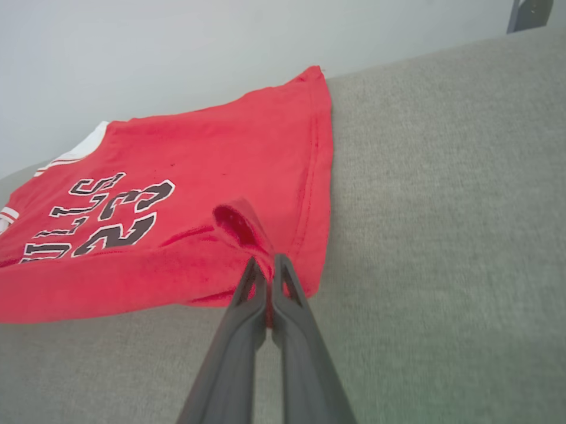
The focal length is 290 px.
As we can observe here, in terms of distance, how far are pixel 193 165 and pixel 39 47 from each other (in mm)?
457

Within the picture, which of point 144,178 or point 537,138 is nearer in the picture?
point 537,138

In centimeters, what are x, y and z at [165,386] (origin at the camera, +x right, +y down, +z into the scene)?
(-7.5, 11.2, 18.0)

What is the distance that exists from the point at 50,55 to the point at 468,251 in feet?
2.193

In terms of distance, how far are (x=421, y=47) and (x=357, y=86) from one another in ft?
0.812

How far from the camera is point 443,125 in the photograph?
21.4 centimetres

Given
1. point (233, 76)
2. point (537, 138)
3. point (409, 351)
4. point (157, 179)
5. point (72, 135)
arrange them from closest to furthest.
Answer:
point (409, 351) → point (537, 138) → point (157, 179) → point (233, 76) → point (72, 135)

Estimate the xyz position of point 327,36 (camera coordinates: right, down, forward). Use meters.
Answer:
(0.065, -0.259, 0.430)

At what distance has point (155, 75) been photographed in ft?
1.644

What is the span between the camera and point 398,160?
20.8 centimetres

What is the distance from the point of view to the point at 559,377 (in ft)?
0.413

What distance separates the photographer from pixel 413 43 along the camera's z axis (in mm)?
431

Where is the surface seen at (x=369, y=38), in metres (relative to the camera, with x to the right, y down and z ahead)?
(0.126, -0.254, 0.428)

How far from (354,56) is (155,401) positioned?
49.3 centimetres

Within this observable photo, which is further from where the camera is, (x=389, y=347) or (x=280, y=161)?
(x=280, y=161)

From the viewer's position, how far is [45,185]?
14.18 inches

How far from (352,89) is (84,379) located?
324 millimetres

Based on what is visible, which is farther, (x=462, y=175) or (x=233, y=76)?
(x=233, y=76)

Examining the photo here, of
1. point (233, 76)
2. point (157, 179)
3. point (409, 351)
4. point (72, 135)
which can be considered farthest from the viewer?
point (72, 135)

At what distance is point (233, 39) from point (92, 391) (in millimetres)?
468

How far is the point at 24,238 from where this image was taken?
11.19 inches

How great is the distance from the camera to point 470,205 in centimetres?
17.5

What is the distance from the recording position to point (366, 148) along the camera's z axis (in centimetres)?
22.3
